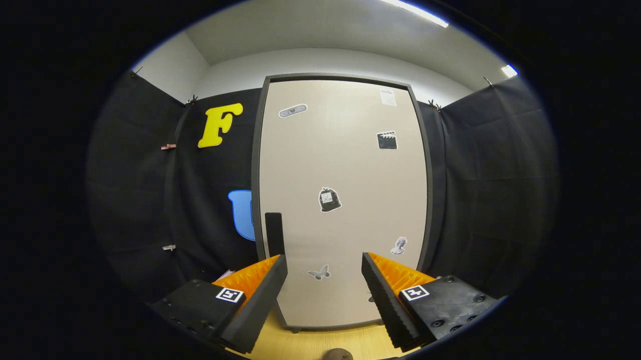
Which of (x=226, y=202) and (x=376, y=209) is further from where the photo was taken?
(x=226, y=202)

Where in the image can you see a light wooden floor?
[320,340]

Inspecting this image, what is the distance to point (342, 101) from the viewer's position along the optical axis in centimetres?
30.0

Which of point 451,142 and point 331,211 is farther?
point 451,142

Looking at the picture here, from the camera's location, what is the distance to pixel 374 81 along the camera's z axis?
0.308 meters

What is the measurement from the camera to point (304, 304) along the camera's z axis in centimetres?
28.4

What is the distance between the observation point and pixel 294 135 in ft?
0.960

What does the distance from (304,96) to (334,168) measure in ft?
0.631

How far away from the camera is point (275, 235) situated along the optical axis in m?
0.284

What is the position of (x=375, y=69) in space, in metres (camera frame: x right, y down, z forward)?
(0.405, -1.075, 0.930)

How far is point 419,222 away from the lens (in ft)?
0.978

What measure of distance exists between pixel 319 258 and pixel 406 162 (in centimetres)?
27.7

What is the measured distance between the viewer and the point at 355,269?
0.951 ft

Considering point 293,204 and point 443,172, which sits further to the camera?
point 443,172

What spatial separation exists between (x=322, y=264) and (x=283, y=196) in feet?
0.557

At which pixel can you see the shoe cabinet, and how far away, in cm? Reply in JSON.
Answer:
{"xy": [340, 200], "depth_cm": 29.2}

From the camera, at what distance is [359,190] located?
29.4cm

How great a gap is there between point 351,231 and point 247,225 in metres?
0.569

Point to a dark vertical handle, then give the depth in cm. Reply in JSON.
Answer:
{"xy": [274, 233], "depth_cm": 28.5}

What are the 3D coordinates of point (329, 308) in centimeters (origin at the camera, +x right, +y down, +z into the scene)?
(1.1, 33.5, 28.8)
